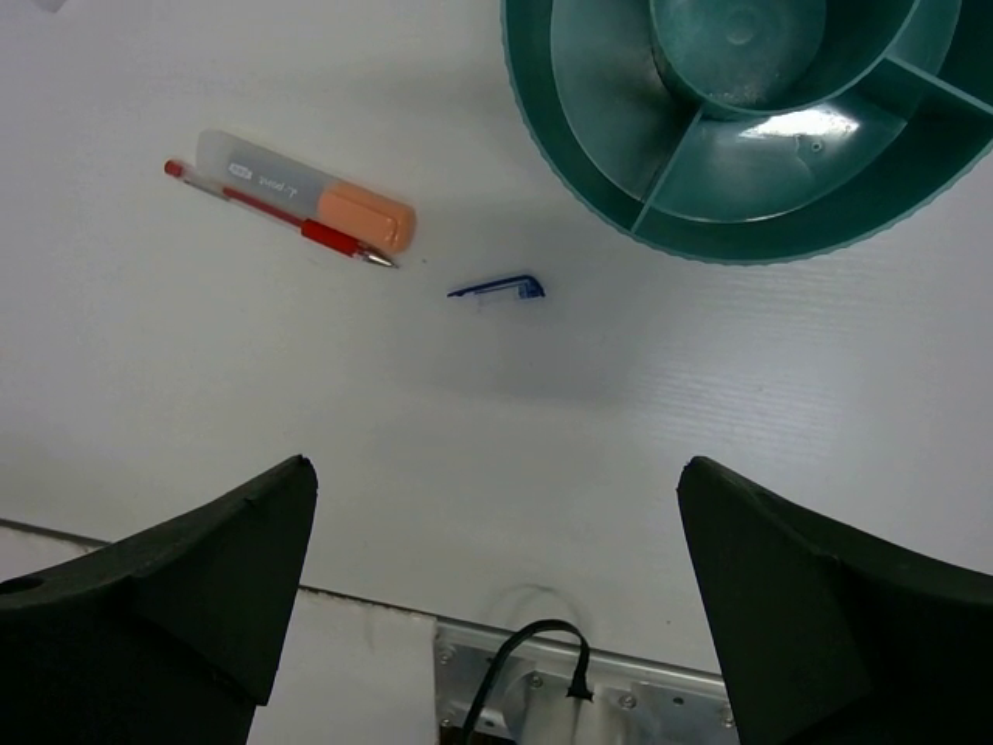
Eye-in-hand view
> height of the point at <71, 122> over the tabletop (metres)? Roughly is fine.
Its height is 0.00 m.
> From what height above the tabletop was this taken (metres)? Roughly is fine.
It's 0.30 m up.
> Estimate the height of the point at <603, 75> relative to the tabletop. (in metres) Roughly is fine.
It's 0.03 m up.
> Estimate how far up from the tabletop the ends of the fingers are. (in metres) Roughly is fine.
The drop is 0.17 m.
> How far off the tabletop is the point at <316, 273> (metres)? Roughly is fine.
It's 0.00 m up.
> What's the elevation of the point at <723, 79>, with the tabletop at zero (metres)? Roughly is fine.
Its height is 0.03 m.
